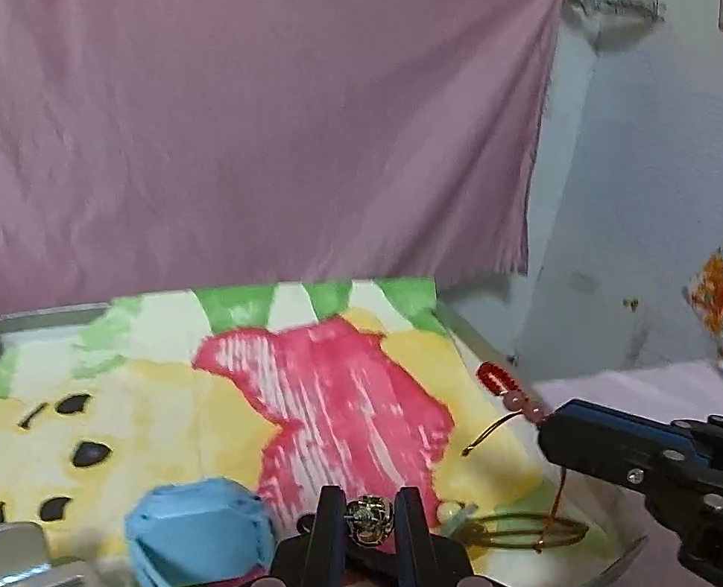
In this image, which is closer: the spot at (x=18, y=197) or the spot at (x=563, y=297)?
the spot at (x=18, y=197)
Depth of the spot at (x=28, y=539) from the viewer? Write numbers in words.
four inches
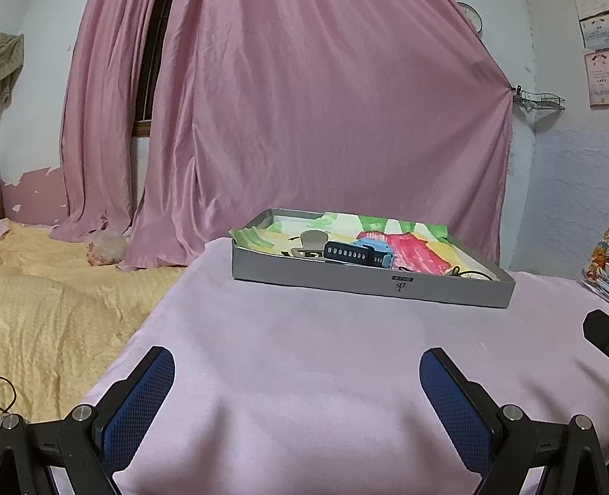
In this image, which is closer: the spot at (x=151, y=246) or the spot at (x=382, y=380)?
the spot at (x=382, y=380)
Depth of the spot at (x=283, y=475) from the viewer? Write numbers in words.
four inches
